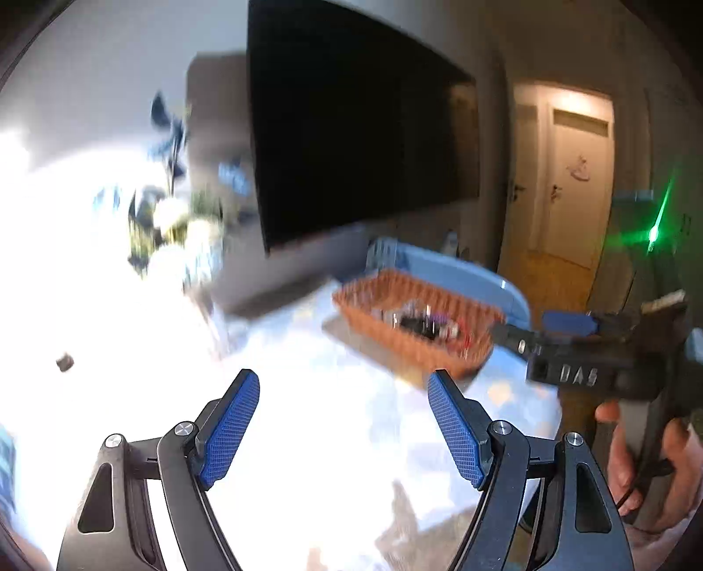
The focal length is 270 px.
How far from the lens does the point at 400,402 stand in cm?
36.3

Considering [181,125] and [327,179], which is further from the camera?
[327,179]

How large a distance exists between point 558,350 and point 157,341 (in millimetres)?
577

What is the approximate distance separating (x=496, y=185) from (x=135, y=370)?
1.804 metres

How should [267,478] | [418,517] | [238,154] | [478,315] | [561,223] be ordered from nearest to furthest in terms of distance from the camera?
[418,517] → [267,478] → [238,154] → [478,315] → [561,223]

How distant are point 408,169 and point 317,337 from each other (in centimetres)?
46.6

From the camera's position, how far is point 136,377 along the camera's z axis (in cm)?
37.9

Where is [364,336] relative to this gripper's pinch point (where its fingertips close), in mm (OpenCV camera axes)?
(36, 32, 369)

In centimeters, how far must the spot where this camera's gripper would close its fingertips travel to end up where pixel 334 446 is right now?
23.2

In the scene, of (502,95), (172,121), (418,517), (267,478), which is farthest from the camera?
(502,95)

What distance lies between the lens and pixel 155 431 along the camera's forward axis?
0.300m

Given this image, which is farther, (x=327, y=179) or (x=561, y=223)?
(x=561, y=223)

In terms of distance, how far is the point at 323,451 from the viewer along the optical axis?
0.301 m

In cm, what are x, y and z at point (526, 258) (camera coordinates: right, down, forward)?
(220.9, -51.2, 275.9)

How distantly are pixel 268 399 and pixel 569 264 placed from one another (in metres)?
3.920

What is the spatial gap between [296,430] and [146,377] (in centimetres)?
31.0

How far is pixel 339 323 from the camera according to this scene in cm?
53.6

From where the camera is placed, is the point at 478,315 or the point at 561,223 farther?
the point at 561,223

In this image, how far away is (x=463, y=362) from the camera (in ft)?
1.092

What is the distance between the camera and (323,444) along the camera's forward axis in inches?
12.18

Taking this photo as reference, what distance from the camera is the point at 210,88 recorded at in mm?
322

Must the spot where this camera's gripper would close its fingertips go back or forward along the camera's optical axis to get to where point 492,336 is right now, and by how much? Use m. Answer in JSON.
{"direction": "forward", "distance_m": 0.048}

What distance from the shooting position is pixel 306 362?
44.5cm

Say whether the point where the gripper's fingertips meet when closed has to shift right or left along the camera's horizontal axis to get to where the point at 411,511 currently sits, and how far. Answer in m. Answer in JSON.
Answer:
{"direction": "right", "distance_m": 0.071}

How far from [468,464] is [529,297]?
249.3 cm

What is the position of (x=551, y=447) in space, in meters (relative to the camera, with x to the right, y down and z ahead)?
(0.067, 0.048, 0.059)

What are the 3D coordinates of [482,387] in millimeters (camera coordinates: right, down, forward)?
(215, 136, 372)
